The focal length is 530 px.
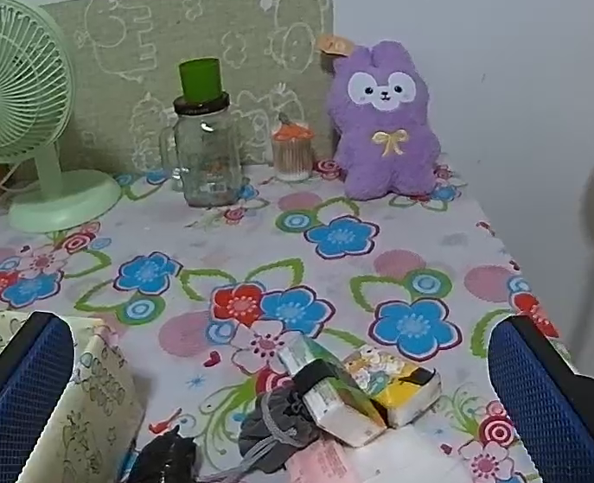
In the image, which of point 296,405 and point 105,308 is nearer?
point 296,405

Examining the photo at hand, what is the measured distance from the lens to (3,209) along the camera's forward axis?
2.399ft

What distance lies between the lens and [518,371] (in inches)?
4.24

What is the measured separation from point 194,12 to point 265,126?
0.203m

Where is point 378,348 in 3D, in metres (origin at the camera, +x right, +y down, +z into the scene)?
(0.069, 0.092, 0.446)

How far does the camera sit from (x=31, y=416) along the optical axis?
9.2 centimetres

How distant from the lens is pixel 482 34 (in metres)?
0.721

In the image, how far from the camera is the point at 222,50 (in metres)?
0.733

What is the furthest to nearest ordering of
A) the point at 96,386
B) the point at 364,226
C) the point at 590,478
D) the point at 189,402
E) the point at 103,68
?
the point at 103,68, the point at 364,226, the point at 189,402, the point at 96,386, the point at 590,478

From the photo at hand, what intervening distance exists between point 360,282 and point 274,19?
0.410 meters

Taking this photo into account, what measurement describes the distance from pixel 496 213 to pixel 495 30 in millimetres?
312

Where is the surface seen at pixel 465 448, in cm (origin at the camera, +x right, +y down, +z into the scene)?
(11.8, 14.9, 34.4)

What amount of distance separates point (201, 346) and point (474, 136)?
56.2 centimetres

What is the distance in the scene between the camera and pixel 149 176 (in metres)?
0.800

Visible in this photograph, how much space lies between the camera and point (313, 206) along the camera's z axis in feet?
2.226

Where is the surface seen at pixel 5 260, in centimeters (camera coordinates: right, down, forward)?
(-36.7, 3.3, 60.5)

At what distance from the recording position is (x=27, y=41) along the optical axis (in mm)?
510

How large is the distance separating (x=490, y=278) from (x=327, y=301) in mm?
167

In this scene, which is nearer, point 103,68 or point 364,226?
point 364,226

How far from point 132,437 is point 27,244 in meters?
0.391

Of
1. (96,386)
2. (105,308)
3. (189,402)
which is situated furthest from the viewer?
(105,308)

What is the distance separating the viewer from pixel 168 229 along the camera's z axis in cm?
65.5

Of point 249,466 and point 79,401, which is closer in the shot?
point 79,401
